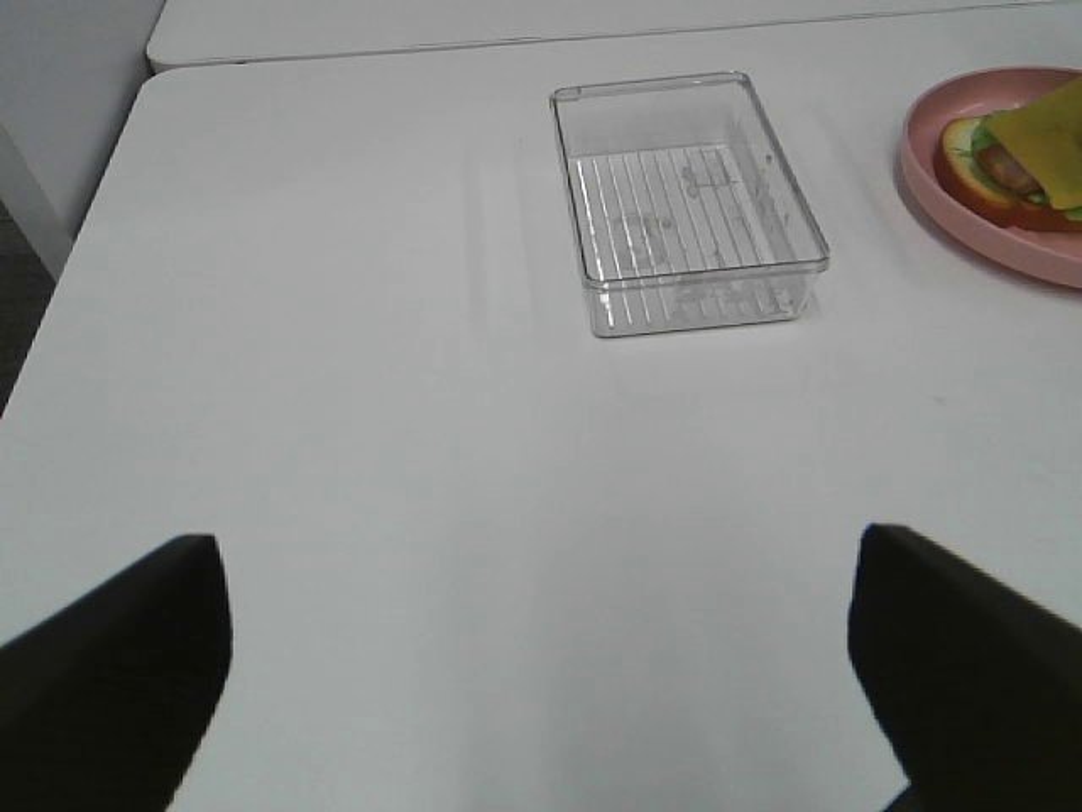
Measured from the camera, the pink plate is 474 millimeters away.
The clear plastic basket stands 46 millimeters high.
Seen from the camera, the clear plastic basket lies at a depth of 550 millimeters.
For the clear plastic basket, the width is 139 millimeters.
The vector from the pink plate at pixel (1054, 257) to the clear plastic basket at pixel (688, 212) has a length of 209 millimeters.
